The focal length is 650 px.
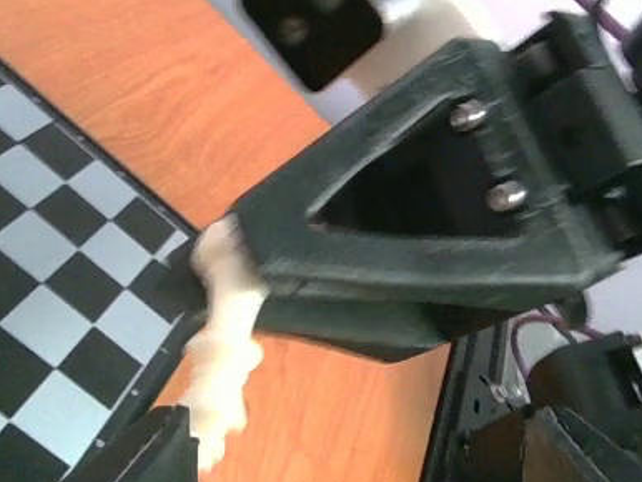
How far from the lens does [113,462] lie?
0.078 metres

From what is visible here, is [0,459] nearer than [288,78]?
Yes

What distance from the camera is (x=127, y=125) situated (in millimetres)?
453

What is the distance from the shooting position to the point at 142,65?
1.657 ft

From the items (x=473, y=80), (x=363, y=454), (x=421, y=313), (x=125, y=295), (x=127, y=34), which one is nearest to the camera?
(x=473, y=80)

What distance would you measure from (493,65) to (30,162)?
284 mm

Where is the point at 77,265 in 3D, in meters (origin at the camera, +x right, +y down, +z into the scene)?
(-0.124, 0.012, 0.339)

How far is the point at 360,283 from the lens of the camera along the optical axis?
125 mm

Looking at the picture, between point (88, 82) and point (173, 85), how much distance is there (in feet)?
0.260

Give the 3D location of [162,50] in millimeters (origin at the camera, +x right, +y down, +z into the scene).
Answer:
(-130, -156, 533)

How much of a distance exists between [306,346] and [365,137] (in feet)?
1.069

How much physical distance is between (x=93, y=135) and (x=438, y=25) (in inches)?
11.77

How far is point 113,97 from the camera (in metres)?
0.460

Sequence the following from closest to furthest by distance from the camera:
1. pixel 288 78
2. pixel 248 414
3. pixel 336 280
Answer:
pixel 336 280, pixel 248 414, pixel 288 78

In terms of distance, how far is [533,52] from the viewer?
16.2 centimetres

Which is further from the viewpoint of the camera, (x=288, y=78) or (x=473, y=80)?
(x=288, y=78)

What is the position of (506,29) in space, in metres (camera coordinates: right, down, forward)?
(0.184, -0.211, 0.629)

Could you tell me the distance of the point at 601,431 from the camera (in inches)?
14.90

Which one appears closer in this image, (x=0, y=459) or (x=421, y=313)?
(x=421, y=313)

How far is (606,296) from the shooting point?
718 mm

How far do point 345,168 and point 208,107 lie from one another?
424mm

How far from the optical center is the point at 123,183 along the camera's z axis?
0.397m

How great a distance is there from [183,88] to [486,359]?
13.86 inches
